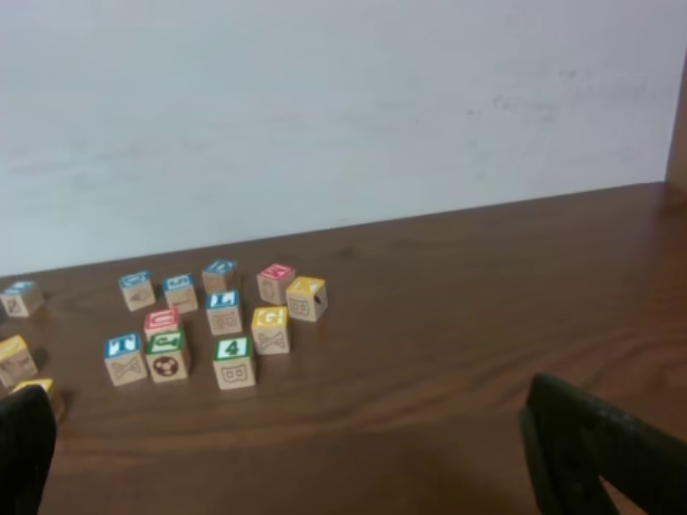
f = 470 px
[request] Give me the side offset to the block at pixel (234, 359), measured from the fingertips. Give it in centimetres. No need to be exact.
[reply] Left: 4 centimetres.
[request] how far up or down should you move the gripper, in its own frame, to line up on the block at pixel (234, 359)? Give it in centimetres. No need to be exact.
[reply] Down: 16 centimetres.
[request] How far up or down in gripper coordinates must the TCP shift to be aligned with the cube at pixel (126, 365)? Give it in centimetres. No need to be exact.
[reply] Down: 18 centimetres.
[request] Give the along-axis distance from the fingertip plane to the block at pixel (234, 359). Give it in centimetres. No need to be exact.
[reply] 23 centimetres.
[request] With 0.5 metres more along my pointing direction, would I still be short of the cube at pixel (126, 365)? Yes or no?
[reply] No.
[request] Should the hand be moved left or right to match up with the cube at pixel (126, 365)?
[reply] Left.
